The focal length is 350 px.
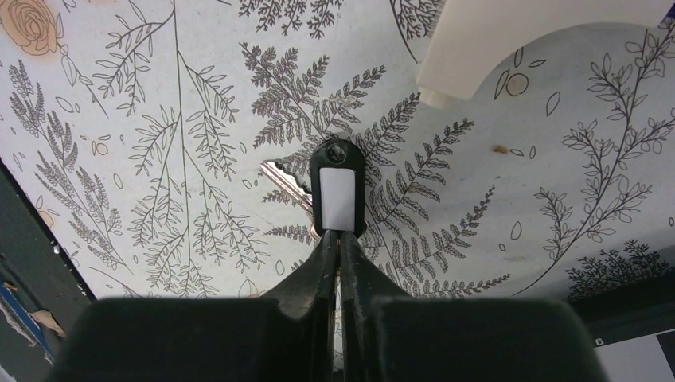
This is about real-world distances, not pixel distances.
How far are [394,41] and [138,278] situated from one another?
18.3 centimetres

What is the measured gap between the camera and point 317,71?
0.128 m

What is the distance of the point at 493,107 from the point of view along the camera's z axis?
0.122 metres

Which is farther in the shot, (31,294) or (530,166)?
(31,294)

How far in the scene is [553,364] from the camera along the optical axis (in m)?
0.030

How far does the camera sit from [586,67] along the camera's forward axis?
0.111 m

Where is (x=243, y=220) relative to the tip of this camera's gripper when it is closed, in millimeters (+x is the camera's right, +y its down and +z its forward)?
(-46, -6, 14)

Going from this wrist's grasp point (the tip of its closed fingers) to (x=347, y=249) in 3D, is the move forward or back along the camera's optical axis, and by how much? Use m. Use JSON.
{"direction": "back", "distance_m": 0.033}

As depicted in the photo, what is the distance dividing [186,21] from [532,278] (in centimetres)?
17.6

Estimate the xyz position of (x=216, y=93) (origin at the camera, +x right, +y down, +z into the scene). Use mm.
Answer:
(-50, -41, 139)

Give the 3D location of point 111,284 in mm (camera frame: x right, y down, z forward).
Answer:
(-135, 53, 201)

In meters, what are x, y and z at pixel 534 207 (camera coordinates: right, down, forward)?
(0.076, 0.005, 0.135)

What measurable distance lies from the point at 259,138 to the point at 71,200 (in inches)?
4.55

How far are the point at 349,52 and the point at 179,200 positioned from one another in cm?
10.6

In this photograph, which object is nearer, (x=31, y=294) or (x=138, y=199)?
(x=138, y=199)

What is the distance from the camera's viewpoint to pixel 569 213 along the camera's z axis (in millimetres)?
133

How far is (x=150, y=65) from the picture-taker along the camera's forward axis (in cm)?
13.8

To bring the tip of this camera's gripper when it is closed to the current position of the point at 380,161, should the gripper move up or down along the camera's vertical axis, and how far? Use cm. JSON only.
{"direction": "up", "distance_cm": 3.2}

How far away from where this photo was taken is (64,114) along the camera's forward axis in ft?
0.511

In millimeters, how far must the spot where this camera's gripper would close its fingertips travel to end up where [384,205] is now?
24

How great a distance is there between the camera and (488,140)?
0.127 m

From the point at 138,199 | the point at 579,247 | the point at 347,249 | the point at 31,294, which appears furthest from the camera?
the point at 31,294

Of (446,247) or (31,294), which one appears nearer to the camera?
(446,247)

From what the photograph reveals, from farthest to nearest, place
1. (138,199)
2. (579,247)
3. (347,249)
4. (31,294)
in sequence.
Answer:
(31,294)
(138,199)
(579,247)
(347,249)

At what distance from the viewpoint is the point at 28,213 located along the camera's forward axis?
7.38 inches

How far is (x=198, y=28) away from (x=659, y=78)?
0.522 feet
